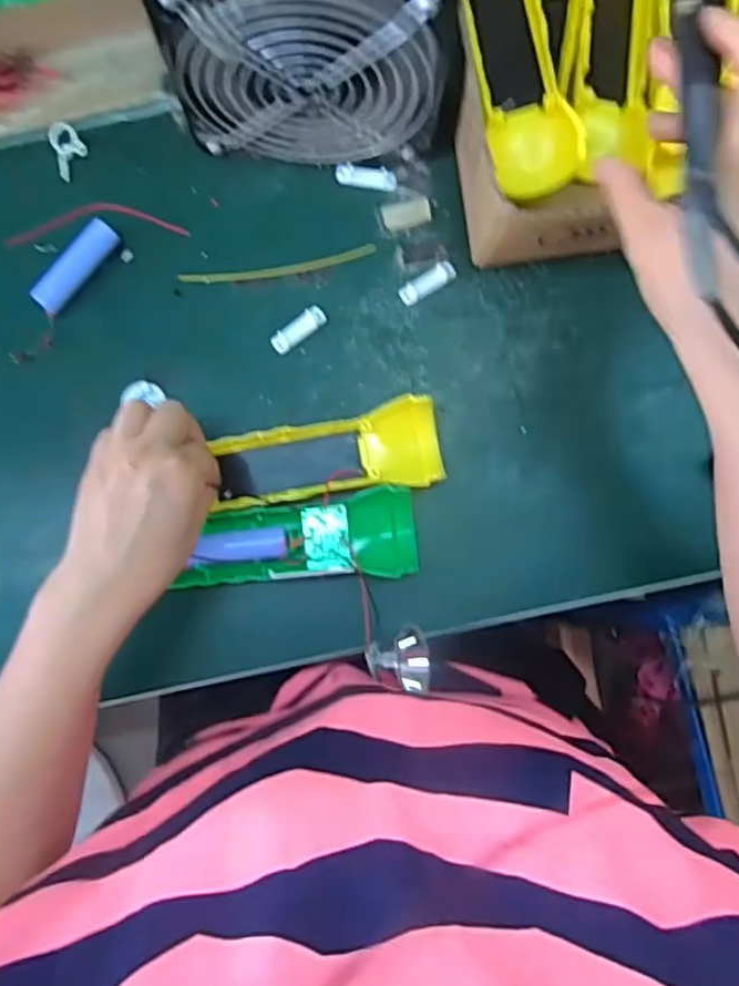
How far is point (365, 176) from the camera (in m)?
0.467
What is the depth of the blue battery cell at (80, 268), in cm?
46.3
